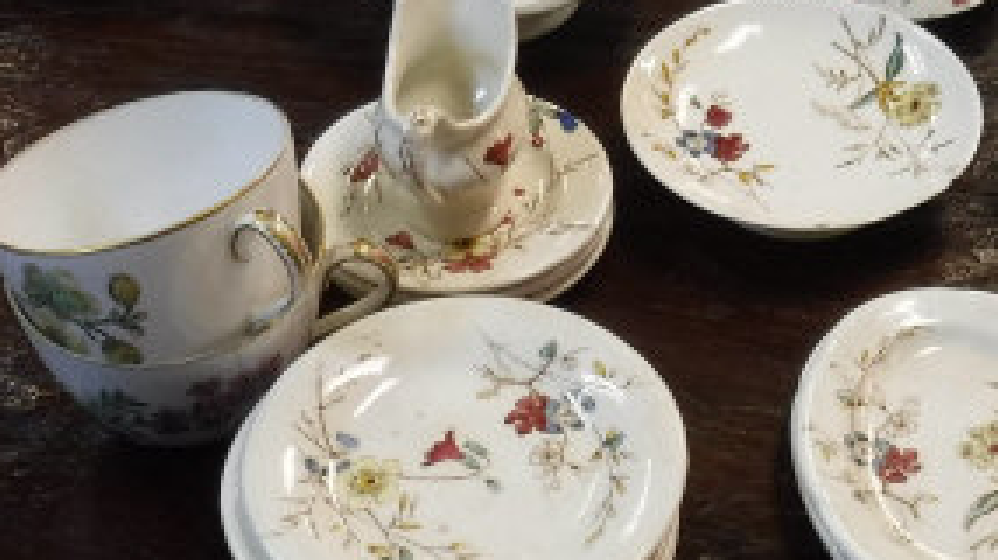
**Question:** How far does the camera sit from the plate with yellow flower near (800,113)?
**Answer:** 95.9 cm

